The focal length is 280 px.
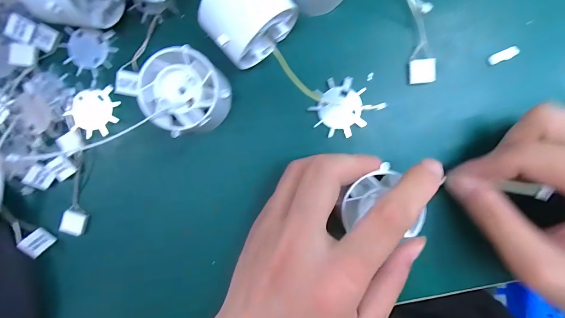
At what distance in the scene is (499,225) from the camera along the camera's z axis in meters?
0.165

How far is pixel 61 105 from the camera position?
0.202 m

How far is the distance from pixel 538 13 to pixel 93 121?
1.106 feet

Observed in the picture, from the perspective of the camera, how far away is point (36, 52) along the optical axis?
7.97 inches

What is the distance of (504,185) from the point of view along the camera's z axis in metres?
0.163

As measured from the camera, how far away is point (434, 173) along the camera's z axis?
0.499 ft

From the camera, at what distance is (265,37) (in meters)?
0.186

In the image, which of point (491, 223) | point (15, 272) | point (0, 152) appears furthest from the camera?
point (15, 272)

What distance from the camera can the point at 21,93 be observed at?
0.645ft

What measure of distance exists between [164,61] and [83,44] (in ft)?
0.265

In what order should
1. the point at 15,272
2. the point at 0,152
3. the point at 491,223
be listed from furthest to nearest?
the point at 15,272, the point at 0,152, the point at 491,223

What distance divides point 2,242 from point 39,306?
75 mm

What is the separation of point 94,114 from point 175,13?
0.094 meters

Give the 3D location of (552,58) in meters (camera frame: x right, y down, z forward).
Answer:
(0.199, -0.074, 0.205)

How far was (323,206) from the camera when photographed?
0.144 meters

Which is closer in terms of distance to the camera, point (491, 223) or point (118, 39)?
point (491, 223)

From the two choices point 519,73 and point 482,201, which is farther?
point 519,73

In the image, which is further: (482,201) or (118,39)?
(118,39)

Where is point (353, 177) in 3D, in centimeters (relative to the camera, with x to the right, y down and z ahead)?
(4.1, 1.1, 16.1)

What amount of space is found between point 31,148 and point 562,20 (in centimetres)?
39.9

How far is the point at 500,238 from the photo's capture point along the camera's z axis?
164 millimetres

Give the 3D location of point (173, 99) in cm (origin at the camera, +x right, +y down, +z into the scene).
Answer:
(-6.8, -3.7, 17.3)

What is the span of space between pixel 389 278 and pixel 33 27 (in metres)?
0.293
